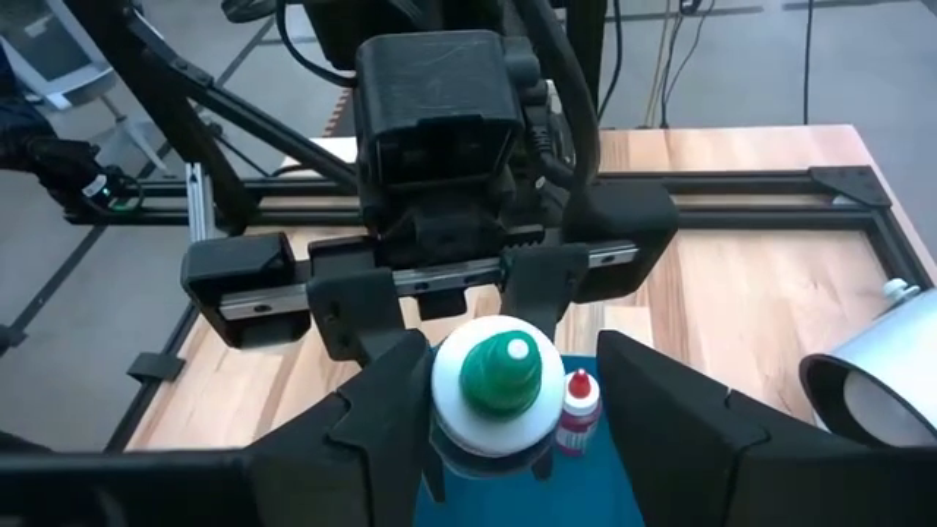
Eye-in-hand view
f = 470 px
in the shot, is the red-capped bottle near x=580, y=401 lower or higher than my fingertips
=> In the shot, the red-capped bottle near x=580, y=401 appears lower than the fingertips.
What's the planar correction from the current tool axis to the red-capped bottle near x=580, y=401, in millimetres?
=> In the gripper's own frame, pointing the fingers straight at the red-capped bottle near x=580, y=401 calls for a shift of 64 mm to the right and 143 mm down.
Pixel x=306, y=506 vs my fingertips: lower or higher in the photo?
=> In the photo, pixel x=306, y=506 appears lower than the fingertips.
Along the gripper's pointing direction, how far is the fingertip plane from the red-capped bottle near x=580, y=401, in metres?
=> That'd be 0.173 m.
